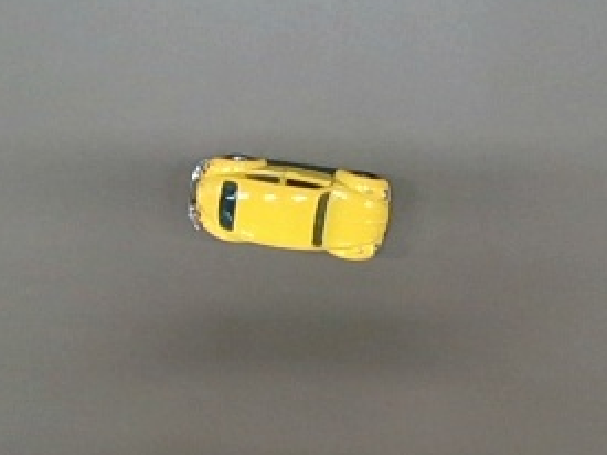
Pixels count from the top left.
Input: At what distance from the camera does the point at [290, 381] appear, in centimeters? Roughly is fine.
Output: Around 51 cm.
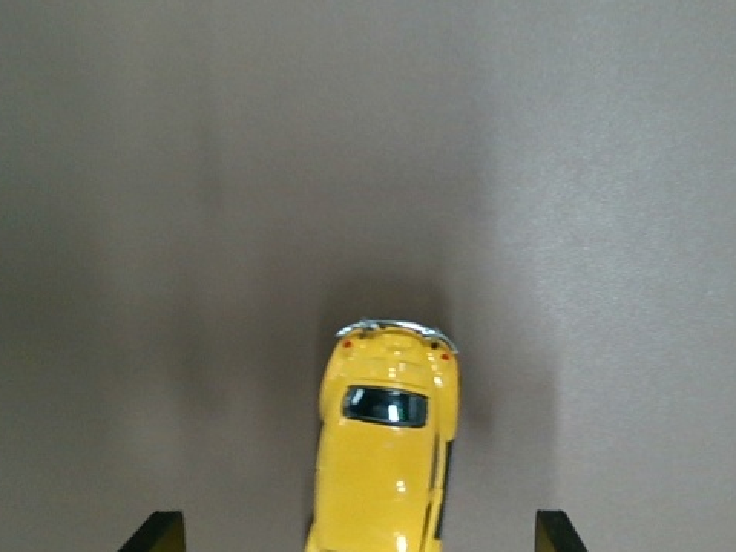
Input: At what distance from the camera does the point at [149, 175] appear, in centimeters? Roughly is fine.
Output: Around 21 cm.
